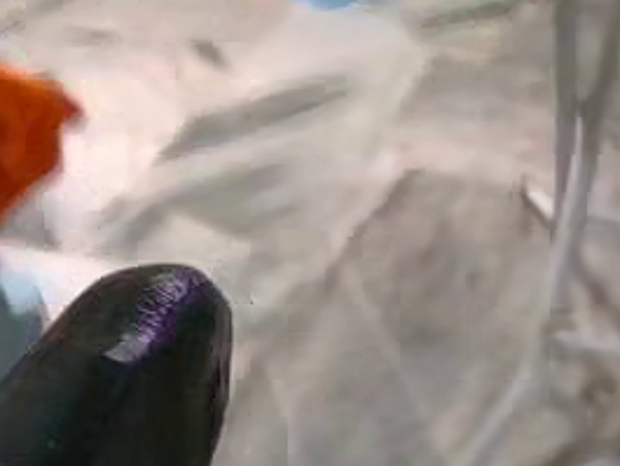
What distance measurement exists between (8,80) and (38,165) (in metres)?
0.05

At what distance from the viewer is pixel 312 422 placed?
1.07 metres

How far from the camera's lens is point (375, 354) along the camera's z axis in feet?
3.76

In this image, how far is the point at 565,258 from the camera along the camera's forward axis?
91.2cm

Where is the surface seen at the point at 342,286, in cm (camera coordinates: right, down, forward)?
(4.4, 7.0, 124.4)

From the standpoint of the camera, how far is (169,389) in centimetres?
8.5

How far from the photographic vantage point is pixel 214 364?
0.10 m

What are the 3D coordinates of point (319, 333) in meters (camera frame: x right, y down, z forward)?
(0.013, 0.123, 1.180)

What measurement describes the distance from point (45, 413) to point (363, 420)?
1.02 meters

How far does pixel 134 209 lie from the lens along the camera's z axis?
55.21 inches

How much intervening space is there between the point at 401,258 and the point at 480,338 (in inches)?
7.05

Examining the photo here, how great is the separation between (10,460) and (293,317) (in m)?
1.14

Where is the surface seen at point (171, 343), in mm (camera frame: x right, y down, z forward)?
(-12, 10, 86)

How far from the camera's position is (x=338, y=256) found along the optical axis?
129.1 cm

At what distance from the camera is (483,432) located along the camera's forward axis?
948 millimetres

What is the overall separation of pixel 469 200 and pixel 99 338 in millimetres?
1297

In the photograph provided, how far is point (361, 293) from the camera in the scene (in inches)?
48.39
